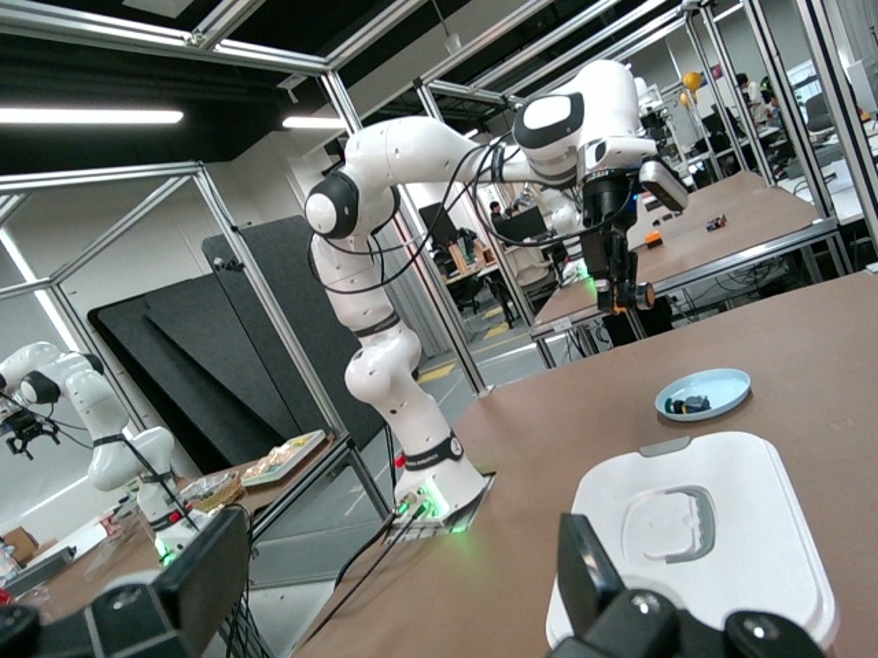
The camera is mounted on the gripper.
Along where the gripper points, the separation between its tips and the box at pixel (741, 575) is 26 cm.
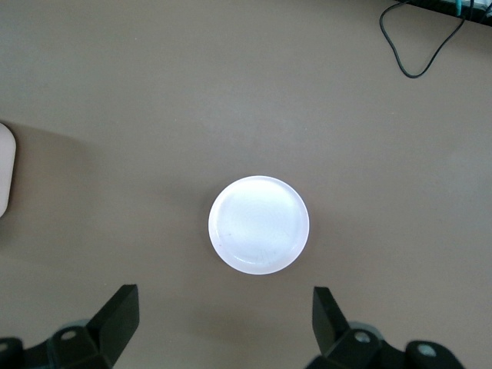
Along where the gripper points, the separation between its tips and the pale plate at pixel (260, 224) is 39 cm.
